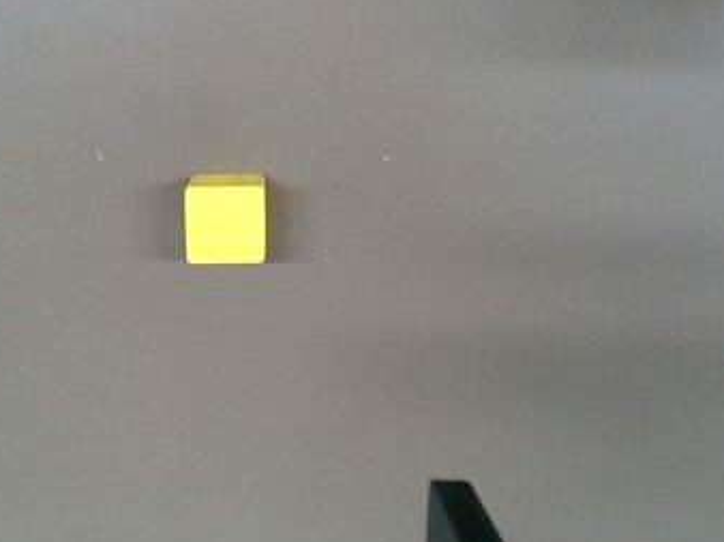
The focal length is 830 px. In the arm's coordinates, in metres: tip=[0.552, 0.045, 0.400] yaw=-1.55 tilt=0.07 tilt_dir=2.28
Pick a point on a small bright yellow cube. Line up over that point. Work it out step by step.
Small bright yellow cube: at (225, 204)
Where the gripper would land: (254, 203)
Gap right in the image ≈ -0.017 m
Gap up in the image ≈ -0.001 m
Image right, in the arm's axes = (cos(yaw), sin(yaw)) = (cos(-1.55), sin(-1.55)) = (0.021, -1.000)
Image up, in the arm's axes = (-sin(yaw), cos(yaw)) = (1.000, 0.021)
Move = gap right · image right + gap up · image up = -0.017 · (0.021, -1.000) + (-0.001) · (1.000, 0.021) = (-0.001, 0.017) m
Goal = tip + move = (0.552, 0.045) + (-0.001, 0.017) = (0.551, 0.062) m
Distance to move = √((-0.001)² + 0.017²) = 0.017 m
Lined up to begin with (within 0.02 m)? 0.017 < 0.02, so yes
